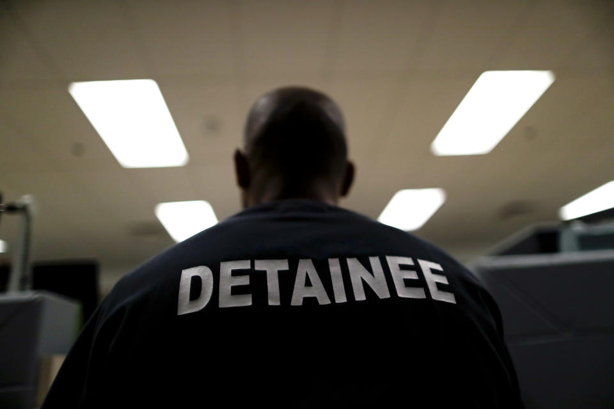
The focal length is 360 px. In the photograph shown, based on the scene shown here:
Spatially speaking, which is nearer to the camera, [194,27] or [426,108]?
[194,27]

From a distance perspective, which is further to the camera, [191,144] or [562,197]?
[562,197]

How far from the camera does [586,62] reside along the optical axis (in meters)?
2.72

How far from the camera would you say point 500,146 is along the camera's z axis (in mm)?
3703

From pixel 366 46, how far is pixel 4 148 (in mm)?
3199

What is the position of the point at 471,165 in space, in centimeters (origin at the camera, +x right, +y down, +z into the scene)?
(186, -44, 407)

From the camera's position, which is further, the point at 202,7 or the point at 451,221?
the point at 451,221

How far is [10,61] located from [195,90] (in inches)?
45.7

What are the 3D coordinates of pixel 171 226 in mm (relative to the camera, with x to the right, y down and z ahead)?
(-1987, 323, 5277)

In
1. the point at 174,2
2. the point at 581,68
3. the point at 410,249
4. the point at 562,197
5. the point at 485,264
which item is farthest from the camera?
the point at 562,197

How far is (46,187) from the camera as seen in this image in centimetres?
387

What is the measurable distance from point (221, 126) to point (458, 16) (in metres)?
1.98

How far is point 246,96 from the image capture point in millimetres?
2840

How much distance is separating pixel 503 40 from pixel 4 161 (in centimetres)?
427

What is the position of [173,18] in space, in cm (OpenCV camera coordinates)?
(-80, -111, 216)

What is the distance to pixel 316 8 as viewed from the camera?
2174 mm

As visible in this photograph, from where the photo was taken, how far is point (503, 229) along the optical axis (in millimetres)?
6242

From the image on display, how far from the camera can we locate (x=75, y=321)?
1229 mm

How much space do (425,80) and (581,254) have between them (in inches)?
78.9

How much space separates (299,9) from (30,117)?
2.26m

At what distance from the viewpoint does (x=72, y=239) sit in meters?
5.40

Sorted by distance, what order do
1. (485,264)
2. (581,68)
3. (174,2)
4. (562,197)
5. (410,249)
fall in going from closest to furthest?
(410,249) < (485,264) < (174,2) < (581,68) < (562,197)

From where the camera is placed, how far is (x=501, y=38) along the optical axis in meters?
2.43
